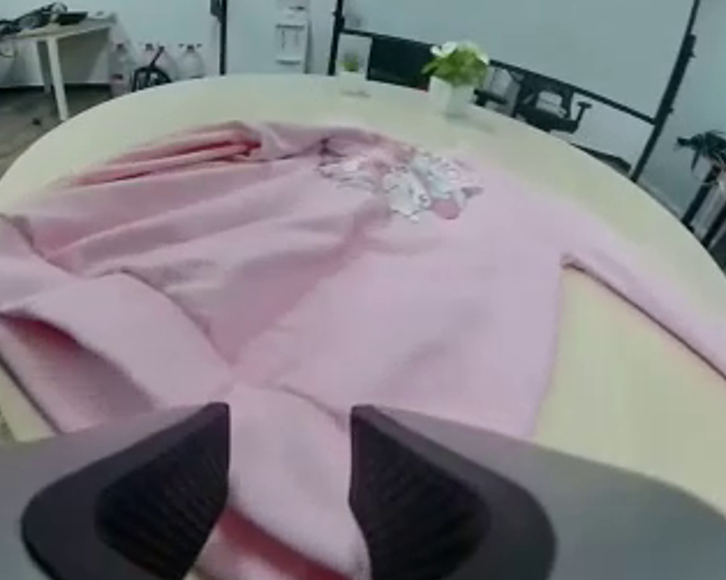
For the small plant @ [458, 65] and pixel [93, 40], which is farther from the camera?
pixel [93, 40]
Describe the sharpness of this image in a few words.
somewhat soft and blurry
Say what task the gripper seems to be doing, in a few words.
handling or folding a garment
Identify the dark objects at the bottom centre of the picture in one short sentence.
They are the two black jaws of a gripper.
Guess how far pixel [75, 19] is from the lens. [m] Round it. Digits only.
1.69
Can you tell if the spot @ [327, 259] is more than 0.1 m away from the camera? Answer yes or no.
yes
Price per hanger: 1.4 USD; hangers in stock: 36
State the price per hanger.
1.4 USD
